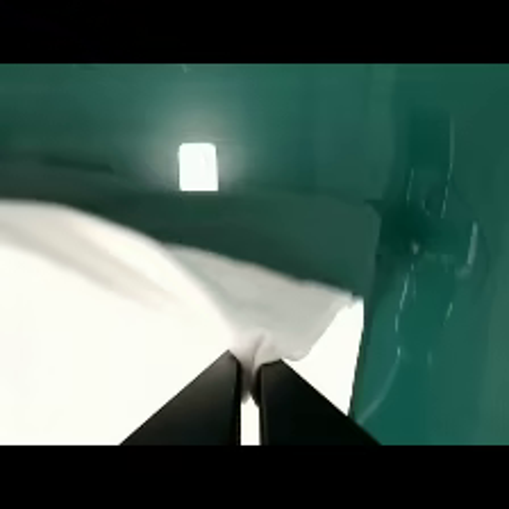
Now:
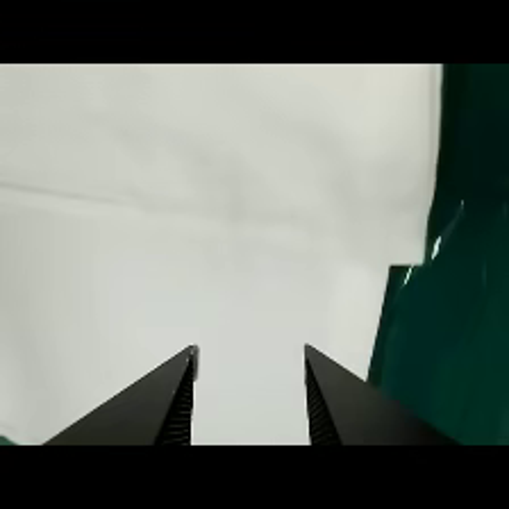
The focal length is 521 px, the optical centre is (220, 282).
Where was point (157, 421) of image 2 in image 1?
on the gripper
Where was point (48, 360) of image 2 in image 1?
out of view
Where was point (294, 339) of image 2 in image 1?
out of view
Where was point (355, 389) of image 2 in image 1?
on the gripper
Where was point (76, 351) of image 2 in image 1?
out of view
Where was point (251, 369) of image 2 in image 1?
out of view
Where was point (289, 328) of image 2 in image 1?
out of view
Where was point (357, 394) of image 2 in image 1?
on the gripper
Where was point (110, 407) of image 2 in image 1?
on the gripper
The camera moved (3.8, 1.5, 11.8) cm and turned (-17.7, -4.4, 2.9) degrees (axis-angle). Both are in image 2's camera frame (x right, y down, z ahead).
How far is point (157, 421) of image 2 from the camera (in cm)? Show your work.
Same point in image 1: it moves with the camera, so can't triangulate
Depth ≈ 11.4 cm
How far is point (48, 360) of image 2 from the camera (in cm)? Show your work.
Same point in image 1: out of view, so can't triangulate
Depth ≈ 37.0 cm
